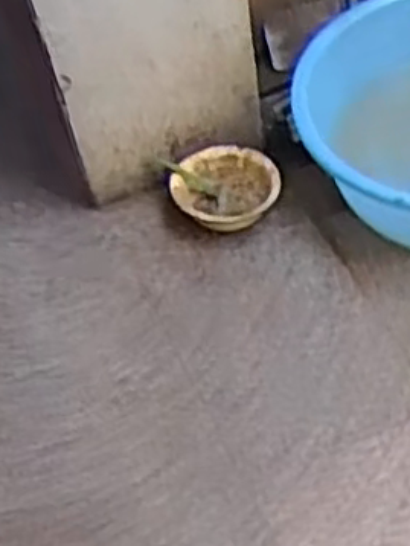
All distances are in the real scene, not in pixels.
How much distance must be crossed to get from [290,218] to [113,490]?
0.534 meters

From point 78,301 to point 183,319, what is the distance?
16.8cm

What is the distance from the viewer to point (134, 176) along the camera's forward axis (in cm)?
165.9

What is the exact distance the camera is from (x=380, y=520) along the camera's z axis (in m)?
1.291

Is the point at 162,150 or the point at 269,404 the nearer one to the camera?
the point at 269,404

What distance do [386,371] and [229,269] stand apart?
32.0 cm

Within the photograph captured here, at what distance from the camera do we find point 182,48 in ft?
5.009

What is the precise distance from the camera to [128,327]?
154.0 cm

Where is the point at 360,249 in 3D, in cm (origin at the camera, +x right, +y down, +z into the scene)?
(25.0, -3.8, 159.9)

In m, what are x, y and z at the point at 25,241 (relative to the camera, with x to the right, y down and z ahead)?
(-0.292, -0.051, 1.677)

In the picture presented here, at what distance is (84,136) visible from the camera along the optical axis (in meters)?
1.573

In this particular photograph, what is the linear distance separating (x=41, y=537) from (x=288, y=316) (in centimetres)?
48.3

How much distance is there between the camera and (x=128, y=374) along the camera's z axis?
1469mm

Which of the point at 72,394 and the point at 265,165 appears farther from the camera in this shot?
the point at 265,165

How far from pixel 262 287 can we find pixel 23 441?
1.413 ft

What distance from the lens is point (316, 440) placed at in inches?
54.67

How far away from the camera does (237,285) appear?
5.213 ft

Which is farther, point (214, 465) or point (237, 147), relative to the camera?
point (237, 147)

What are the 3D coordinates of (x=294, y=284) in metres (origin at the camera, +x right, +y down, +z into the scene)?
(0.142, 0.018, 1.576)

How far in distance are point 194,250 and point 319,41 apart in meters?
0.430

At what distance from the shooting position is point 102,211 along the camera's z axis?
1.659 m
